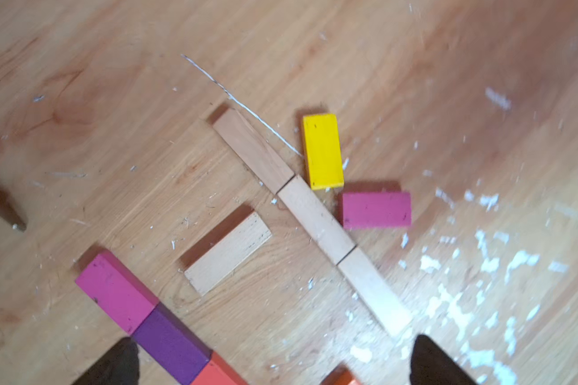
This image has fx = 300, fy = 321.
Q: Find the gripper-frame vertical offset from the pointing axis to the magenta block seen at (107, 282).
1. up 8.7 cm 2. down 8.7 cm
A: 2
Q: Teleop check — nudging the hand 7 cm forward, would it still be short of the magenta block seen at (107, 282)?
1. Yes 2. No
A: 1
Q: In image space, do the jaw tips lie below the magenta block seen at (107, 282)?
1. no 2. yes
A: 2
